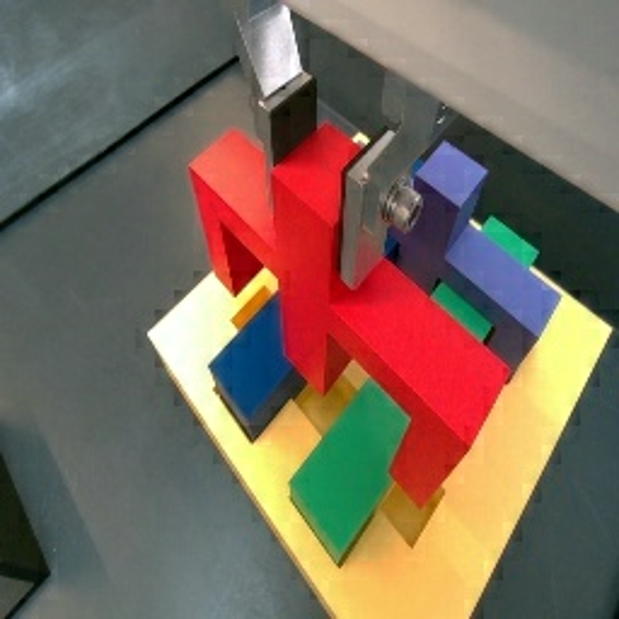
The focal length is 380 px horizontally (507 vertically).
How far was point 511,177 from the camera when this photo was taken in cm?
33.7

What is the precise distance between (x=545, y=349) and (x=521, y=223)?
0.130m

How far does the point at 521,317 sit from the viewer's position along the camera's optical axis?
0.215 meters

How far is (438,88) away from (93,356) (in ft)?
1.076

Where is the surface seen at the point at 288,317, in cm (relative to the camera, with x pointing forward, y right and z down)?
(18.8, -0.7, 0.3)

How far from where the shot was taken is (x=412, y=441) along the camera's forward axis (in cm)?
15.7

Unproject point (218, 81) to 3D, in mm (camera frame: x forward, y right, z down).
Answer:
(480, -107, -219)

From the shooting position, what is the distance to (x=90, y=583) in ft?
0.820

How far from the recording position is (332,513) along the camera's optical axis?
0.616 feet

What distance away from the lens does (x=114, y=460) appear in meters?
0.284

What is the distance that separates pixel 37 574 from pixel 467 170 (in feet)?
1.080

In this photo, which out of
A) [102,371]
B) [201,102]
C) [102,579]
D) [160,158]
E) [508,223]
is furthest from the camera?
[201,102]

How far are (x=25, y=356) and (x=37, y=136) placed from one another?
0.610 ft

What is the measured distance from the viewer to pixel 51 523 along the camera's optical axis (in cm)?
26.6

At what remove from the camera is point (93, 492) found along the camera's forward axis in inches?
10.81

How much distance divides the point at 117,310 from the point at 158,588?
0.593 ft

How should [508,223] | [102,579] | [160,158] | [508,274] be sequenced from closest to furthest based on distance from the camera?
[508,274], [102,579], [508,223], [160,158]

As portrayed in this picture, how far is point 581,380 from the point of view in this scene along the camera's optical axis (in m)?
0.243

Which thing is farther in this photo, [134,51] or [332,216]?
[134,51]

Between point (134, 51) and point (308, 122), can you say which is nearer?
point (308, 122)

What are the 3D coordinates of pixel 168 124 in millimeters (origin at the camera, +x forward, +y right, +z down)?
(446, -160, -165)

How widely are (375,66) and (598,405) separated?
11.71 inches

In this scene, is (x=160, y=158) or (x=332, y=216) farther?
(x=160, y=158)
